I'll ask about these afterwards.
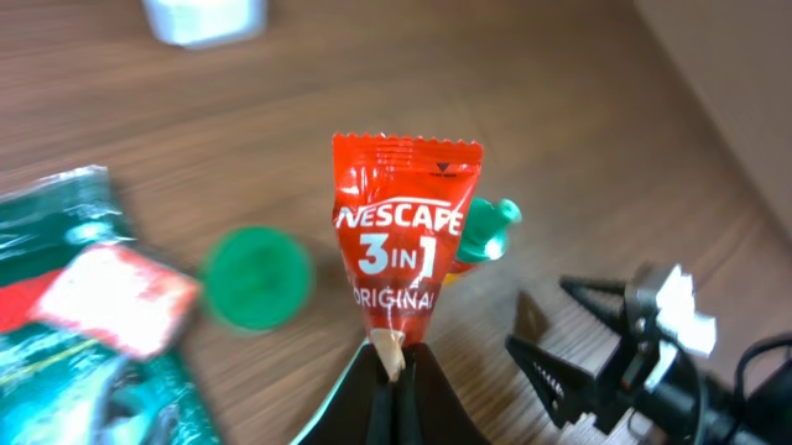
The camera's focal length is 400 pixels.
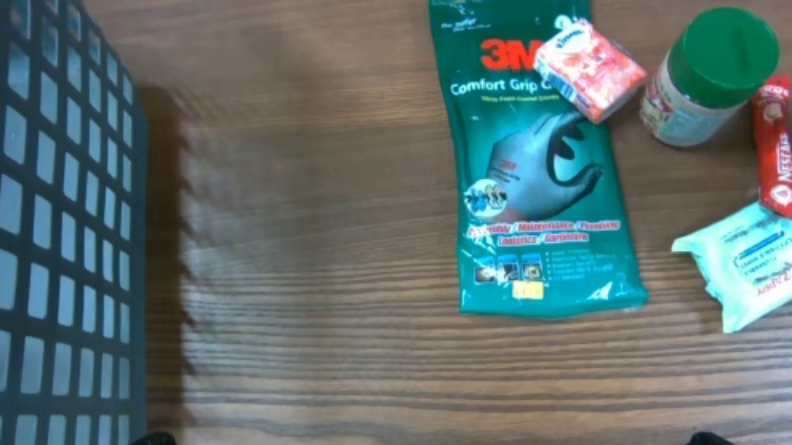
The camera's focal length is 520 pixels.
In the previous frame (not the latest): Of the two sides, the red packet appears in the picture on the left.
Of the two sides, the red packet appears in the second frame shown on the right.
